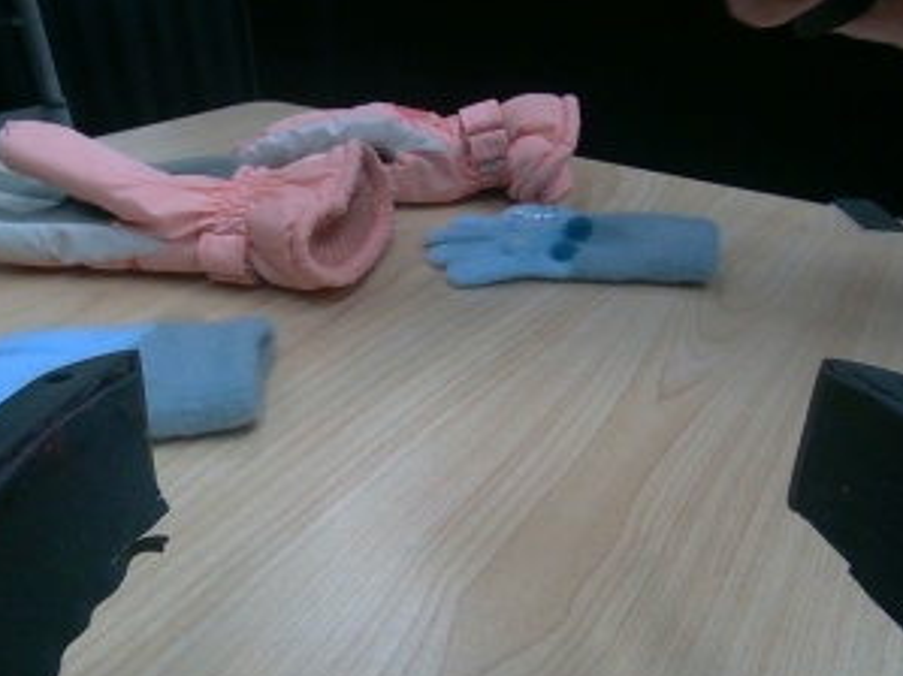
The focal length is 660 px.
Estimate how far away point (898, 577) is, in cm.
7.1
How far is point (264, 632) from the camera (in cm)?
14.6
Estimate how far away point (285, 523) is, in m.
0.174
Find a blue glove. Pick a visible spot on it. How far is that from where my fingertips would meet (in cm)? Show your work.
Where the fingertips would meet: at (466, 400), depth ≈ 11.4 cm
Blue glove: at (542, 242), depth ≈ 30.1 cm
Forward = object depth − fingertip depth = 30.1 − 11.4 = 18.7 cm
Right of the fingertips ≈ 5.1 cm
Down from the fingertips ≈ -6.0 cm
Total distance = √(forward² + right² + down²) = √(18.7² + 5.1² + (-6.0)²) = 20.3 cm
